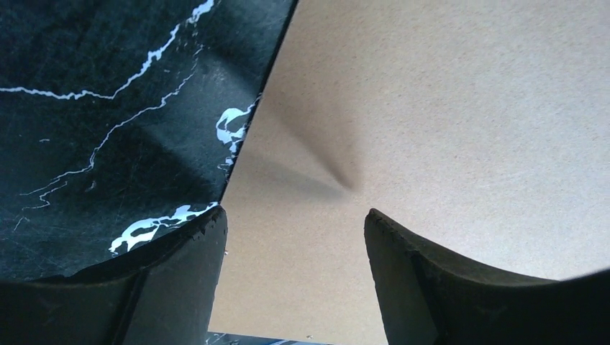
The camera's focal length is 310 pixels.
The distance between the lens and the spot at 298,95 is 12.0 cm.
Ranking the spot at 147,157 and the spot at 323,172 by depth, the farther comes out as the spot at 323,172.
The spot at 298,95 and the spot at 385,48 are 3.6 cm apart.
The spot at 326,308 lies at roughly 23.5 cm from the camera.
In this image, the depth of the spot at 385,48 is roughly 11.2 cm.
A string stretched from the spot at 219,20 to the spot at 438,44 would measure 7.8 cm.
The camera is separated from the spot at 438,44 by 11.3 cm.
